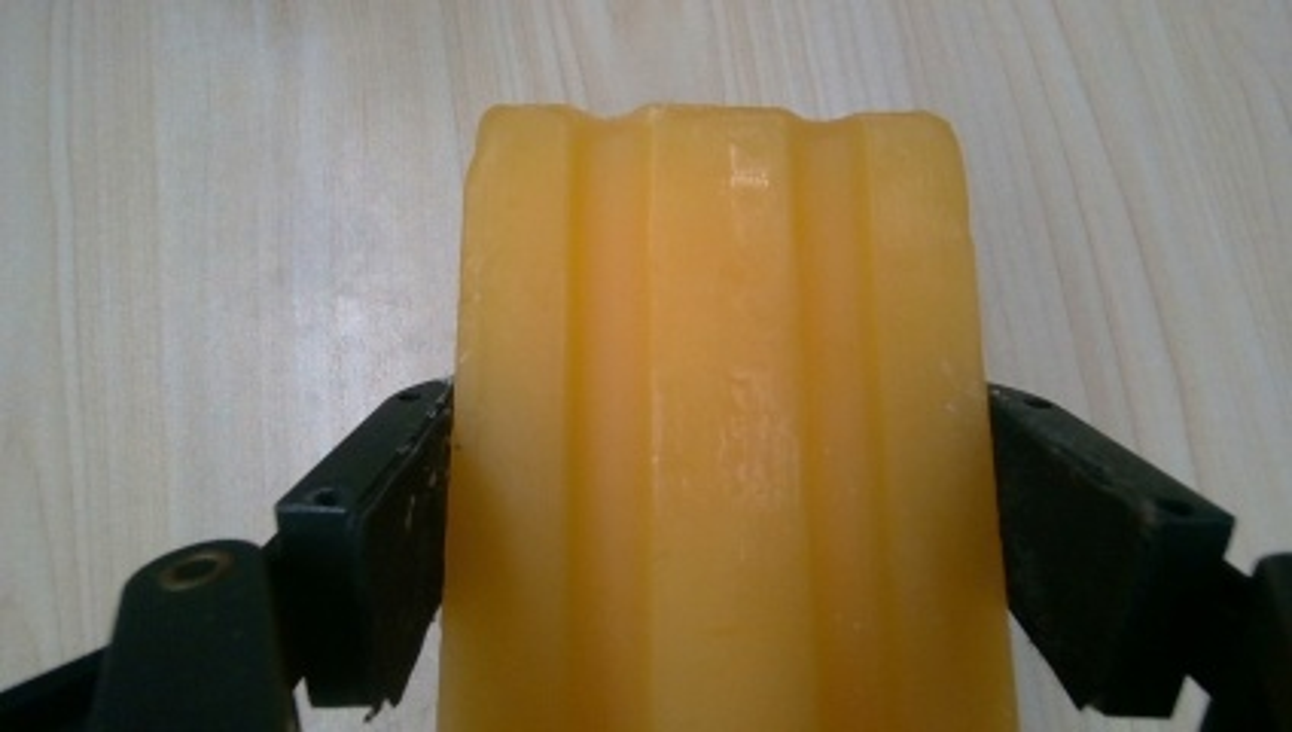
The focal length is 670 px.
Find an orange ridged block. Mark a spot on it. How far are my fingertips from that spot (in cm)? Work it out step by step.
Where the fingertips would meet: at (697, 404), depth ≈ 11.2 cm
Orange ridged block: at (723, 568), depth ≈ 7.6 cm
Ahead = object depth - fingertip depth = 7.6 - 11.2 = -3.6 cm
Right of the fingertips ≈ 0.0 cm
Down from the fingertips ≈ 1.7 cm
Straight-line distance = sqrt(ahead^2 + right^2 + down^2) = sqrt((-3.6)^2 + 0.0^2 + 1.7^2) = 4.0 cm
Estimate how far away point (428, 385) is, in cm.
9.2
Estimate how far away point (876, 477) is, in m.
0.080
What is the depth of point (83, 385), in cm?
17.1
